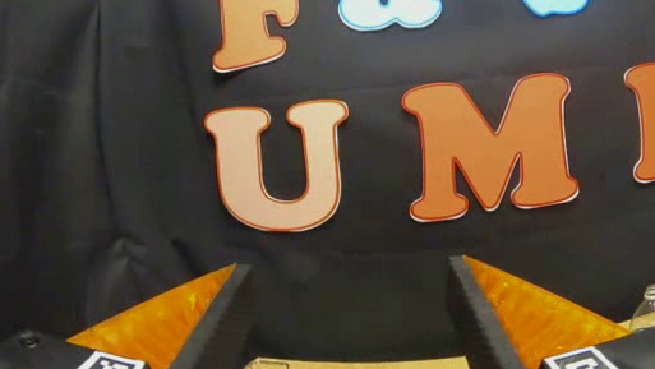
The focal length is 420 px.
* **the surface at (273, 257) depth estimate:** 0.806 m
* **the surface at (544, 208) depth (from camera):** 0.709 m
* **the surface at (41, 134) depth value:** 0.618 m
